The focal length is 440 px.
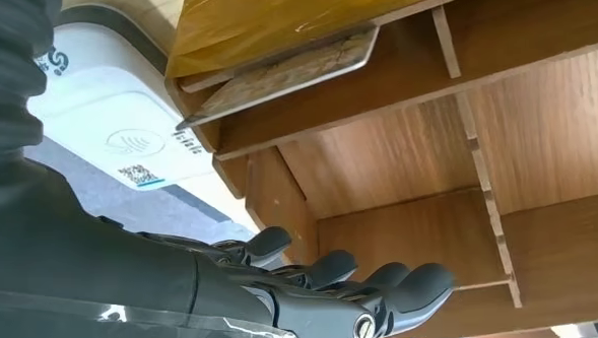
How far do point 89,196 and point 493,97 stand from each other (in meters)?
1.842

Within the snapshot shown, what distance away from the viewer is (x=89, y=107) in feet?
0.763

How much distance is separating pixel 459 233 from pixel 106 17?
0.641ft

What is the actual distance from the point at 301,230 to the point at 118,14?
0.137 metres

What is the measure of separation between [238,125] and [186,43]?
37 millimetres

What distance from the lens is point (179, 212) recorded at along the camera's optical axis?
191.3 centimetres

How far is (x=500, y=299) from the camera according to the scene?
202 millimetres

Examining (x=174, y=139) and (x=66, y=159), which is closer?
(x=174, y=139)

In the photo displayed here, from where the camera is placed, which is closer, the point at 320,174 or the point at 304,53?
the point at 304,53

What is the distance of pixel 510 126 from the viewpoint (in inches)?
7.58

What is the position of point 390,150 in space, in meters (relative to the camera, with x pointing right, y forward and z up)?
(0.046, 0.215, 0.009)

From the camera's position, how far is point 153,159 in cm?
27.3

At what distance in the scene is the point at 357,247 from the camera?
0.234 m

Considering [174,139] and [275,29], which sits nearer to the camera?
[275,29]

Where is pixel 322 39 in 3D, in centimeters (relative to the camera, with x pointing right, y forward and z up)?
(0.8, 13.9, 4.2)

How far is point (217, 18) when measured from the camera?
0.169m

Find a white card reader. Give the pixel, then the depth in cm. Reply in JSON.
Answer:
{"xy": [115, 119], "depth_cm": 24.1}

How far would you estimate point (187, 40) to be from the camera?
17.0 cm
